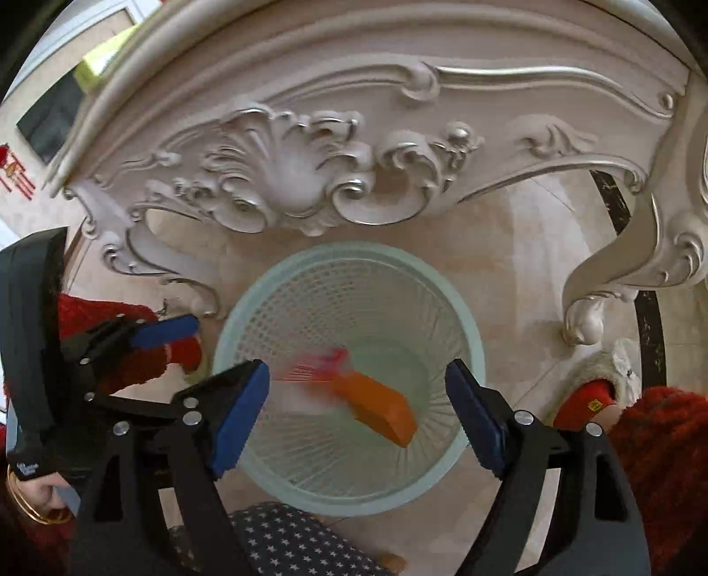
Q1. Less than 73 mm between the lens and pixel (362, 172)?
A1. no

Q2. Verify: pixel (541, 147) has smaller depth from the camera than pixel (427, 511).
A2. yes

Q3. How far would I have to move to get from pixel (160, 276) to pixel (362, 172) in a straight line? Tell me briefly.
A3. About 431 mm apart.

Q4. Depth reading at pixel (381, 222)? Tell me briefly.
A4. 202 mm.

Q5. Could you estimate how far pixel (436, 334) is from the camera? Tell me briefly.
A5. The depth is 270 mm.

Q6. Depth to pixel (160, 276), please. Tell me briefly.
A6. Approximately 396 mm.

